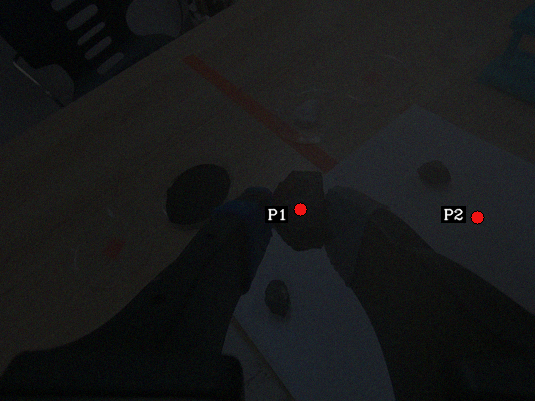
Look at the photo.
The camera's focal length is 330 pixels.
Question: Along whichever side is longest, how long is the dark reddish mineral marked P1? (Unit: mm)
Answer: Around 36 millimeters

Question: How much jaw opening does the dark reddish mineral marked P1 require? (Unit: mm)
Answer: Around 22 millimeters

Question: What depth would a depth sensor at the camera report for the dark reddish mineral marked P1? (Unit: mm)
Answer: Around 140 millimeters

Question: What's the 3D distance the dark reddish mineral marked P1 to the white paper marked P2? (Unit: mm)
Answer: Around 226 millimeters

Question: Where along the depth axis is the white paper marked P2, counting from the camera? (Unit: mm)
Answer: Around 288 millimeters

